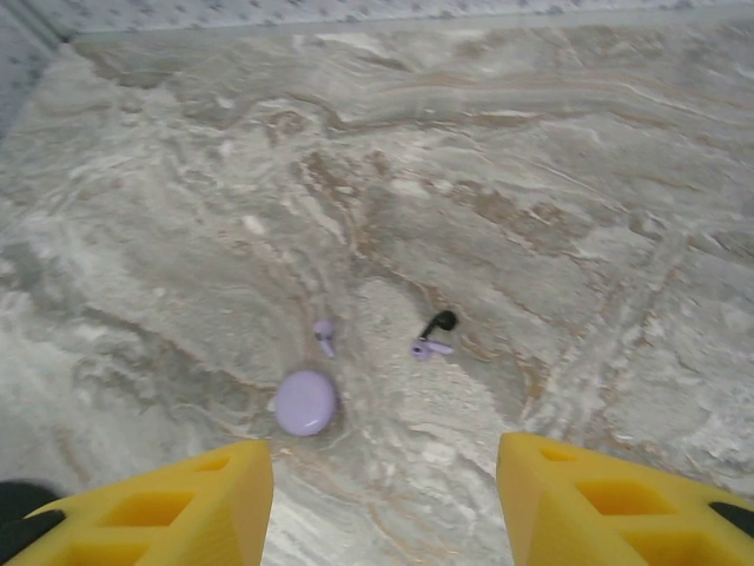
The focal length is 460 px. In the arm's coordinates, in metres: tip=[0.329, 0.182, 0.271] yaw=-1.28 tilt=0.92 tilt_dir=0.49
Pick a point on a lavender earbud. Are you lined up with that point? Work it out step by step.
Lavender earbud: at (429, 349)
Spot straight below the gripper: (475, 485)
Offset right in the picture ≈ -0.025 m
Offset up in the picture ≈ 0.096 m
Picture right, in the arm's axes = (cos(yaw), sin(yaw)) = (cos(-1.28), sin(-1.28)) = (0.287, -0.958)
Picture up, in the arm's axes = (-sin(yaw), cos(yaw)) = (0.958, 0.287)
Move = offset right × picture right + offset up × picture up = -0.025 × (0.287, -0.958) + 0.096 × (0.958, 0.287) = (0.085, 0.052) m
New position = tip + move = (0.329, 0.182) + (0.085, 0.052) = (0.414, 0.234) m
Distance to move = √(0.085² + 0.052²) = 0.100 m
Lined up (within 0.02 m)? 0.100 ≥ 0.02, so no
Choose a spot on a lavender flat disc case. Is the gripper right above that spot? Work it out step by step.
Lavender flat disc case: at (306, 401)
Spot straight below the gripper: (475, 485)
Offset right in the picture ≈ -0.119 m
Offset up in the picture ≈ 0.060 m
Picture right, in the arm's axes = (cos(yaw), sin(yaw)) = (cos(-1.28), sin(-1.28)) = (0.287, -0.958)
Picture up, in the arm's axes = (-sin(yaw), cos(yaw)) = (0.958, 0.287)
Move = offset right × picture right + offset up × picture up = -0.119 × (0.287, -0.958) + 0.060 × (0.958, 0.287) = (0.023, 0.131) m
New position = tip + move = (0.329, 0.182) + (0.023, 0.131) = (0.352, 0.313) m
Distance to move = √(0.023² + 0.131²) = 0.133 m
Lined up (within 0.02 m)? 0.133 ≥ 0.02, so no
